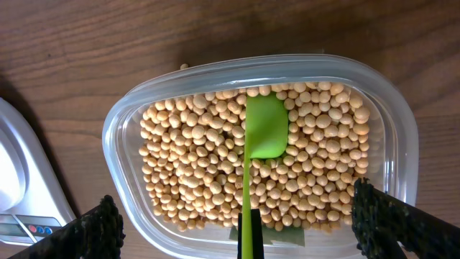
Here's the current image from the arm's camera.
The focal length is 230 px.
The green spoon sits 5.1 cm from the gripper's fingertips.
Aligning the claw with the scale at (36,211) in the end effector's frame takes 22.5 cm left and 12.9 cm down.
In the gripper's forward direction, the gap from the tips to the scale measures 13.2 cm.
